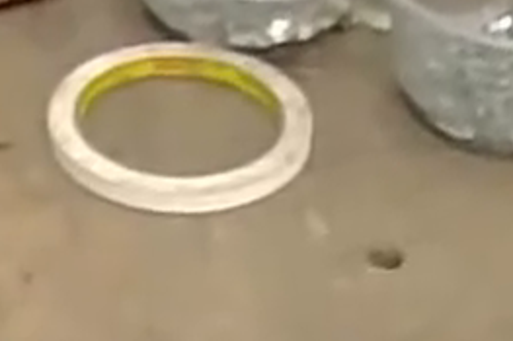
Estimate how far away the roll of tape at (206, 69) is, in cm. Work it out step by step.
Edges: (47, 128), (314, 128)
Real size ≈ 10.2 cm
Size in pixels = 314 − 47 = 267 px
Focal length ≈ 1490 px
Distance from the camera = focal length × real size ÷ size in pixels = 1490 × 10.2 ÷ 267 = 56.9 cm
